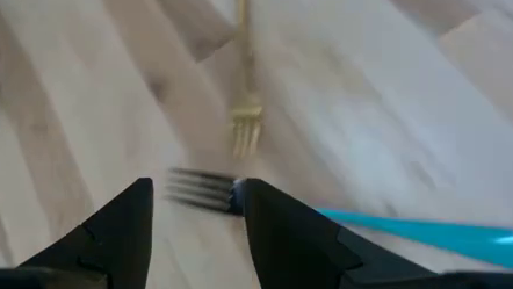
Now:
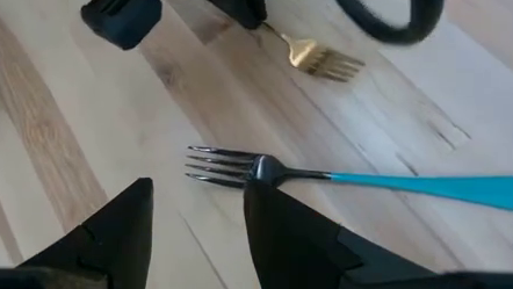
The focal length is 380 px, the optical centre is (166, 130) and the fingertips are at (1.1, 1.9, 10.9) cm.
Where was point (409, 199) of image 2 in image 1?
[384, 239]
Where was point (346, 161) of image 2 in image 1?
[326, 195]
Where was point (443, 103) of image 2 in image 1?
[429, 143]
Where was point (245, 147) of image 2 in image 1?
[227, 171]
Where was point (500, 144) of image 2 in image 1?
[479, 193]
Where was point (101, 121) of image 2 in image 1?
[94, 130]
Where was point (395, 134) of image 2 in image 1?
[377, 171]
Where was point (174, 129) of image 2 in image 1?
[161, 145]
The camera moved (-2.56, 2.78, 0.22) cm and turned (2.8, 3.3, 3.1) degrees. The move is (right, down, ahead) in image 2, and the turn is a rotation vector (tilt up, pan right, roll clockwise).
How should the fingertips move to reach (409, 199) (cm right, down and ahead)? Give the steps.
Match in image 1: (384, 239)
Lens distortion: small
With the camera's turn undone = (384, 239) rotated by (-2.8, -3.3, -3.1) degrees = (365, 244)
Disparity in y = 244 - 199 = 45 px
Pixels from centre = 244 - 130 = 114 px
Depth = (focal length * move down - pixels from centre * move ahead) / disparity = (380 * 2.78 - 114 * 0.22) / 45 = (1056.4 - 25.08) / 45 = 1031.32 / 45 = 22.9 cm
Right of the camera: about 14.8 cm
Down from the camera: about 4.2 cm
Offset = (right, down, depth) - fingertips = (14.8, 4.2, 22.9) - (1.1, 1.9, 10.9) = (13.7, 2.3, 12.0) cm
Is that point where the fingertips would close? no
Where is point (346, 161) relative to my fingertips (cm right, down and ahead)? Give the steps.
Match in image 1: (326, 195)
Lens distortion: small
With the camera's turn undone = (326, 195) rotated by (-2.8, -3.3, -3.1) degrees = (306, 205)
Disparity in y = 205 - 161 = 44 px
Pixels from centre = 205 - 130 = 75 px
Depth = (focal length * move down - pixels from centre * move ahead) / disparity = (380 * 2.78 - 75 * 0.22) / 44 = (1056.4 - 16.5) / 44 = 1039.9 / 44 = 23.6 cm
Right of the camera = (x - centre x) * depth / focal length = (346 - 166) * 23.6 / 380 = 11.2 cm
Down from the camera = (y - centre y) * depth / focal length = (161 - 130) * 23.6 / 380 = 1.9 cm
Offset = (right, down, depth) - fingertips = (11.2, 1.9, 23.6) - (1.1, 1.9, 10.9) = (10.1, 0.0, 12.7) cm
Is that point where the fingertips would close? no
